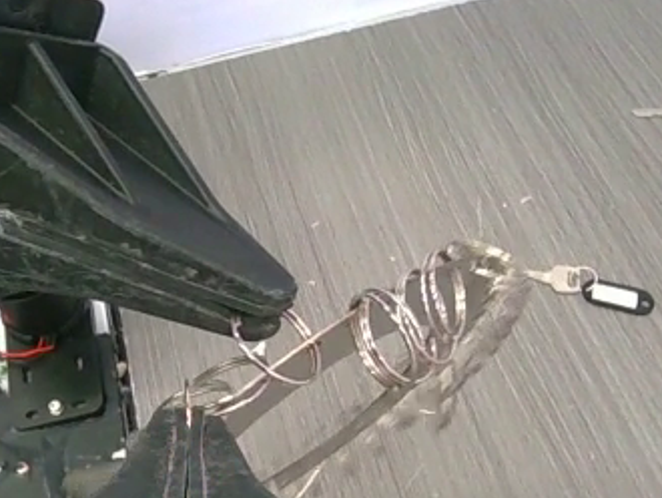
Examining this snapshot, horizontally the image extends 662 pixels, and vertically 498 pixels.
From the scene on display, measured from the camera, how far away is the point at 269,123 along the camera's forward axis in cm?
72.3

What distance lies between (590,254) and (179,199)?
0.51 metres

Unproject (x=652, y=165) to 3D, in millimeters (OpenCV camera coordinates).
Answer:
(251, -63, 683)

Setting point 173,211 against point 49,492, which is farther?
point 49,492

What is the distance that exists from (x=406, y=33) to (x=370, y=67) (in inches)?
2.22

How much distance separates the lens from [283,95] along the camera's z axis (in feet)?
2.44

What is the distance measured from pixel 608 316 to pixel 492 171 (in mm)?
155

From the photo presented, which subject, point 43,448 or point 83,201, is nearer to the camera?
point 83,201

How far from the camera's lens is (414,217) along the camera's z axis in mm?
655

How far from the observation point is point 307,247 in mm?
638

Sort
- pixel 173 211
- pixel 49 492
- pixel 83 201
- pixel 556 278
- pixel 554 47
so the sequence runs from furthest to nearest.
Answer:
pixel 554 47
pixel 556 278
pixel 49 492
pixel 173 211
pixel 83 201

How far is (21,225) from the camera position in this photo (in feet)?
0.47

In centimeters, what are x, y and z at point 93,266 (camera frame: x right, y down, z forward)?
(-4.7, 0.3, 15.2)

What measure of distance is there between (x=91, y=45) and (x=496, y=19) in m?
0.67

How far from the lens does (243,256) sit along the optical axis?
0.17 m

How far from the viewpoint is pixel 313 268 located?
62.7 centimetres

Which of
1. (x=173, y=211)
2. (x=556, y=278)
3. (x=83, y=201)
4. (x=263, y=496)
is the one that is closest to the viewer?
(x=263, y=496)

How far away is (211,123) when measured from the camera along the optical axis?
0.72m

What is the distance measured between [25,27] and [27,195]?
0.162 ft

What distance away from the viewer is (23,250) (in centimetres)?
14.7

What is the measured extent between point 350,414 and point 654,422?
19.9cm

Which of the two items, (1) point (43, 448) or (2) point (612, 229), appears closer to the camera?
(1) point (43, 448)

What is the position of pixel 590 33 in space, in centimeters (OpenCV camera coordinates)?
(22.9, -19.1, 77.8)
